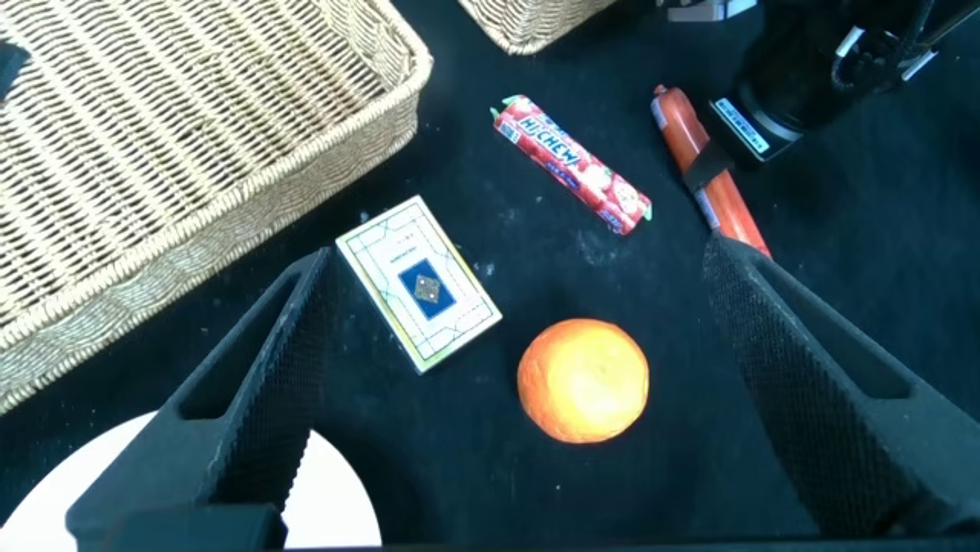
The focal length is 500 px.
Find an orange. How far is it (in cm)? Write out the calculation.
Location: (584, 373)
Opposite edges: (518, 381), (648, 381)
Apparent size = 648 - 518 = 130 px
Actual size ~ 7.1 cm
Depth = focal length * actual size / apparent size = 500 * 7.1 / 130 = 27.3 cm
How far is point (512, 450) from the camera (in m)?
0.30
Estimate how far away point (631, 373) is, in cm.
25.9
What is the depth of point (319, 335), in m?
0.11
